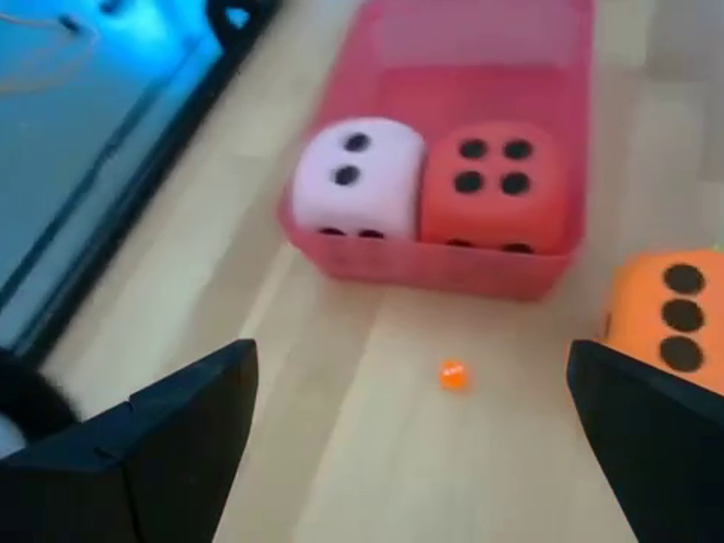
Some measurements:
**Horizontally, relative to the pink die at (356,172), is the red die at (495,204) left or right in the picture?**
right

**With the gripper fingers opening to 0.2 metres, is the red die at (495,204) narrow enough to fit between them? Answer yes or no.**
Yes

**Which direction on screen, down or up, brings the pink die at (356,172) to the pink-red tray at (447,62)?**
up

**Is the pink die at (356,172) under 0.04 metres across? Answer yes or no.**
No

